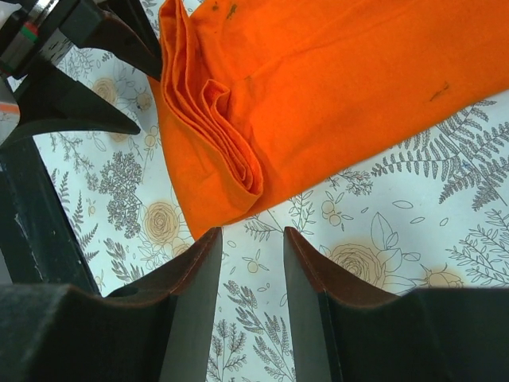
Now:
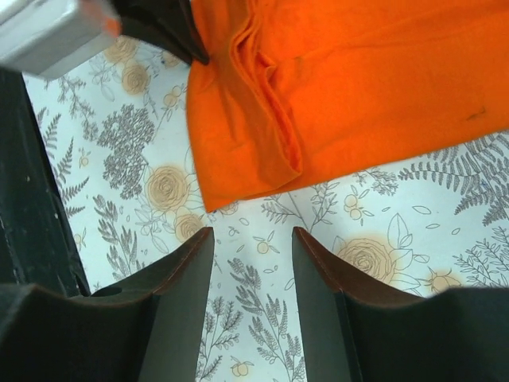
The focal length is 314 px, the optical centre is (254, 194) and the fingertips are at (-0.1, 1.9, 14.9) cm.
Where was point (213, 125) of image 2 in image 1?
[184, 159]
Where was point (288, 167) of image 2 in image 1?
[245, 192]
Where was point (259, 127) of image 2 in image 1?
[214, 158]
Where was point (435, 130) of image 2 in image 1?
[398, 118]
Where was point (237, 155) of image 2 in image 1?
[207, 185]
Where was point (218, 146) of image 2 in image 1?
[190, 178]
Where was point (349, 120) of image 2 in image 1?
[308, 127]
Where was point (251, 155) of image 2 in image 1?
[220, 183]
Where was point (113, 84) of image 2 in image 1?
[103, 136]
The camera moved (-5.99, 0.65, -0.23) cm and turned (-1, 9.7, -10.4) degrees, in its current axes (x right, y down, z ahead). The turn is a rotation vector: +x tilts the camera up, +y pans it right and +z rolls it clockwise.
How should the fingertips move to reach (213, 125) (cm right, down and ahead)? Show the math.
Match in image 1: (184, 159)
Lens distortion: small
With the camera's turn undone = (184, 159) rotated by (1, -9.7, 10.4) degrees = (134, 134)
Parallax in x = 134 − 213 = -79 px
Pixels from centre = 134 − 254 = -120 px
Depth = (focal length × move right − pixels from centre × move ahead) ÷ parallax = (314 × (-5.99) − (-120) × (-0.23)) ÷ (-79) = (-1880.86 − 27.6) ÷ (-79) = -1908.46 ÷ (-79) = 24.2 cm
Right of the camera = (x − centre x) × depth ÷ focal length = (213 − 254) × 24.2 ÷ 314 = -3.2 cm
Down from the camera = (y − centre y) × depth ÷ focal length = (125 − 194) × 24.2 ÷ 314 = -5.3 cm
From the fingertips = (right, down, depth) − fingertips = (-3.2, -5.3, 24.2) − (-0.1, 1.9, 14.9) = (-3.1, -7.2, 9.3) cm
Would the fingertips close on that exact spot? no
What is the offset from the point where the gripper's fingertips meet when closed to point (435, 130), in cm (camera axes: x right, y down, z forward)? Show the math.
Match in image 1: (398, 118)
Lens distortion: small
With the camera's turn undone = (398, 118) rotated by (1, -9.7, 10.4) degrees = (349, 138)
Parallax in x = 349 − 435 = -86 px
Pixels from centre = 349 − 254 = 95 px
Depth = (focal length × move right − pixels from centre × move ahead) ÷ parallax = (314 × (-5.99) − 95 × (-0.23)) ÷ (-86) = (-1880.86 − (-21.85)) ÷ (-86) = -1859.01 ÷ (-86) = 21.6 cm
Right of the camera ≈ 12.6 cm
Down from the camera ≈ -4.5 cm
From the fingertips = (right, down, depth) − fingertips = (12.6, -4.5, 21.6) − (-0.1, 1.9, 14.9) = (12.7, -6.4, 6.7) cm
Would the fingertips close on that exact spot? no
